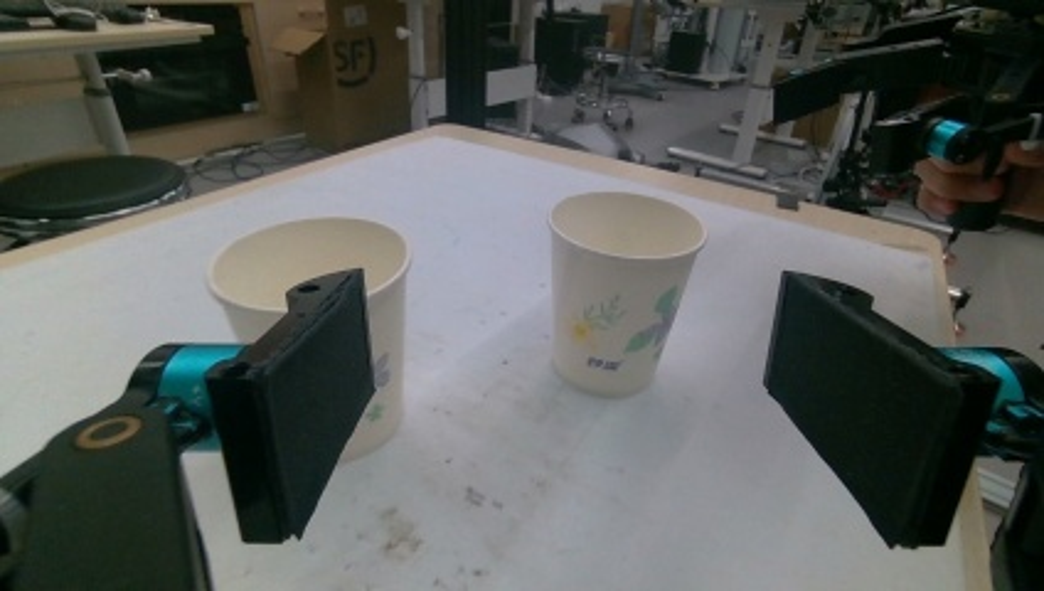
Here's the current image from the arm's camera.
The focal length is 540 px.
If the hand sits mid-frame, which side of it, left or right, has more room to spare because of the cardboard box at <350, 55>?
right
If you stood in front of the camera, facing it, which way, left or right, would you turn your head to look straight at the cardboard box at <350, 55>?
right
